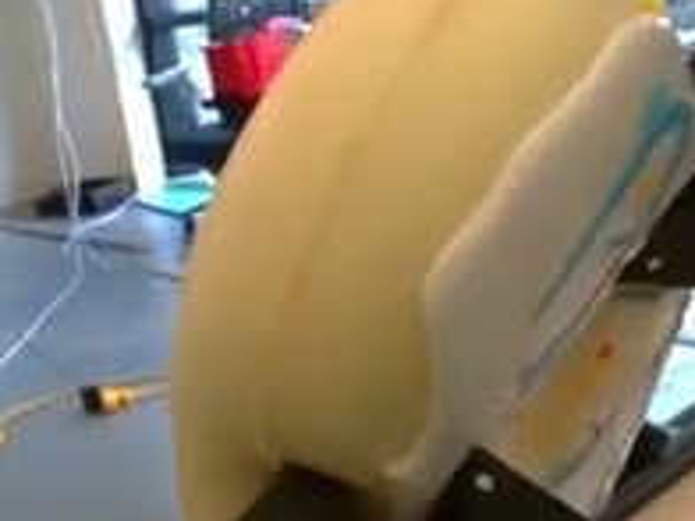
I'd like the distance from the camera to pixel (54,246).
4.97 metres
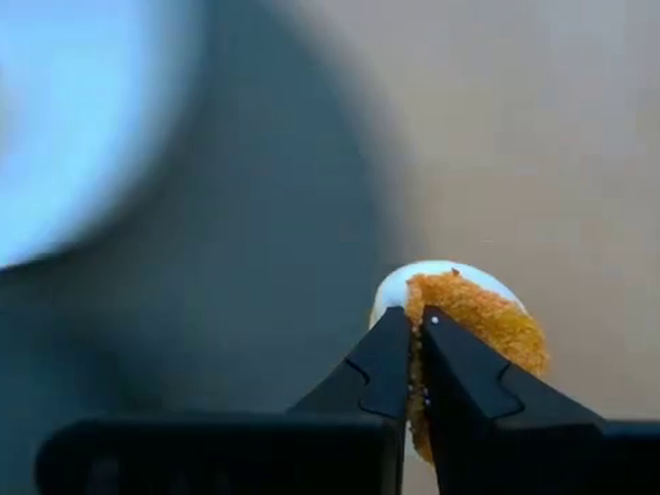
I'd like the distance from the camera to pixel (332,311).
0.17 metres
